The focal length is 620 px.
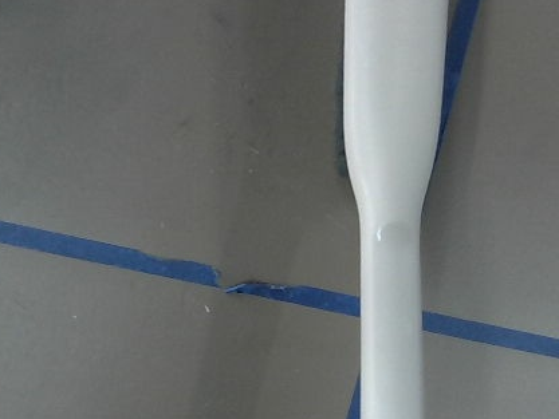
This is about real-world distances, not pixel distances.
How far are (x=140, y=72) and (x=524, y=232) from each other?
0.199 m

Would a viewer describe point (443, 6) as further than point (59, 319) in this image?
No

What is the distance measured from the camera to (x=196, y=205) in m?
0.293

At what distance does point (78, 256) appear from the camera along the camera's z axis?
0.957 feet

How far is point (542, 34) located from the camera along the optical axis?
291mm

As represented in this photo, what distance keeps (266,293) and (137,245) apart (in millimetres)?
65

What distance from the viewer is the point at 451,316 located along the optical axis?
30.6cm

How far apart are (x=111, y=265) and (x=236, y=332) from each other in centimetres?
6.7

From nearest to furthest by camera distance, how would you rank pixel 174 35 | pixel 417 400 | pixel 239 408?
1. pixel 417 400
2. pixel 174 35
3. pixel 239 408

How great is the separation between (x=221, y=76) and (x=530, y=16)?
0.480 ft

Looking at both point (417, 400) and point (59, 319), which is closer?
point (417, 400)

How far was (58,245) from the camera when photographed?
0.291 metres

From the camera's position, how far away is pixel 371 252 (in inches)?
9.16

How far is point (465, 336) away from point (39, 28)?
246 mm

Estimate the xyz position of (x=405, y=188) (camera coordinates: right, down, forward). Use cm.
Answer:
(4.8, -0.8, 23.6)

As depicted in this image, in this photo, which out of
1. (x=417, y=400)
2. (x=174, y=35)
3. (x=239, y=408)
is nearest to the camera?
(x=417, y=400)

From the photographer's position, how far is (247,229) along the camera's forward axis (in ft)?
0.969

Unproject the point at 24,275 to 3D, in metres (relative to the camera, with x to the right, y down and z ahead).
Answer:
(-0.118, 0.031, 0.291)

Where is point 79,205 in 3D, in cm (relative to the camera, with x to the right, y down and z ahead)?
(-9.1, -0.2, 28.9)

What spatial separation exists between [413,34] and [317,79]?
6.3cm

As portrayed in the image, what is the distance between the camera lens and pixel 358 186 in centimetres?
24.1

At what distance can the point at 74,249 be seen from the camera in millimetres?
291
